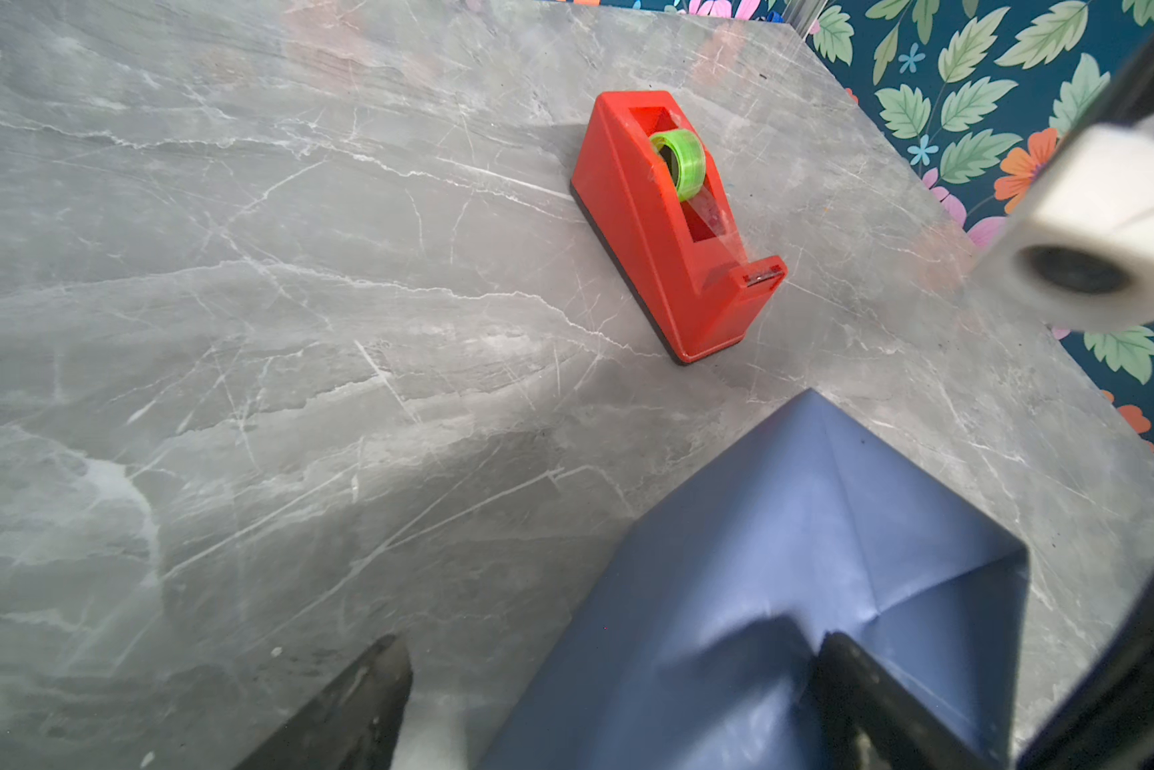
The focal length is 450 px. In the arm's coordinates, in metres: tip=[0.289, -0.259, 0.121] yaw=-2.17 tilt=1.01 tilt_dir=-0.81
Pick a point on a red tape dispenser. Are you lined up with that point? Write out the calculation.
Red tape dispenser: at (666, 229)
Spot straight below the gripper: (610, 664)
Gap right in the image ≈ 0.055 m
Gap up in the image ≈ 0.211 m
Image right, in the arm's axes = (cos(yaw), sin(yaw)) = (cos(-2.17), sin(-2.17)) = (-0.564, -0.826)
Image up, in the arm's axes = (-sin(yaw), cos(yaw)) = (0.826, -0.564)
Move = gap right * image right + gap up * image up = 0.055 * (-0.564, -0.826) + 0.211 * (0.826, -0.564) = (0.143, -0.164) m
Goal = tip + move = (0.289, -0.259) + (0.143, -0.164) = (0.432, -0.423) m
Length of the move = sqrt(0.143^2 + (-0.164)^2) = 0.218 m
Lined up (within 0.02 m)? 0.218 >= 0.02, so no
